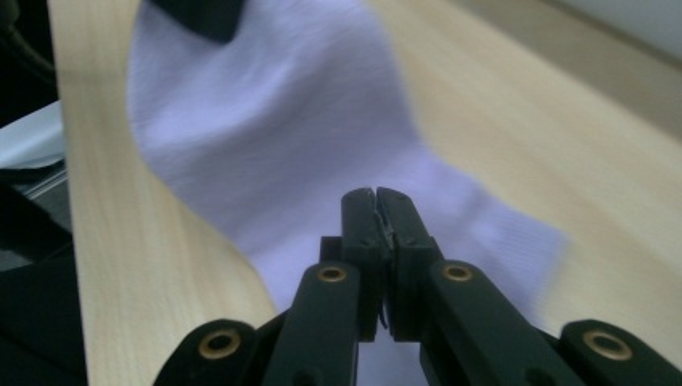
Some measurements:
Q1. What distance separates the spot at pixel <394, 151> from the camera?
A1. about 0.147 m

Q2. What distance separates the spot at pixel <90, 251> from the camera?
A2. about 0.162 m

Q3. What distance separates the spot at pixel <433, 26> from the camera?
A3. about 0.186 m

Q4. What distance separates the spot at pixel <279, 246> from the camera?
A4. about 0.137 m

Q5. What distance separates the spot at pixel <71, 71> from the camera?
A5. about 0.241 m

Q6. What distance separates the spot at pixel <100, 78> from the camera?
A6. about 0.231 m

